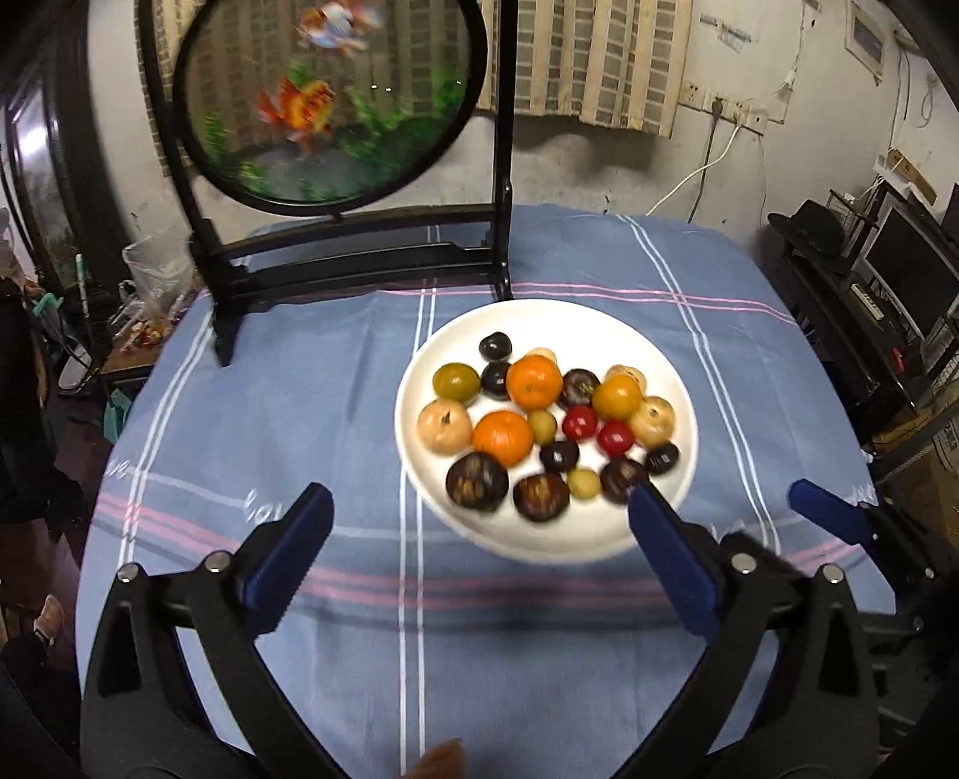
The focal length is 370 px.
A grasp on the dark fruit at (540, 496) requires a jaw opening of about 4.0 centimeters.
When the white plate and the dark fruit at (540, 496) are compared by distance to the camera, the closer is the dark fruit.
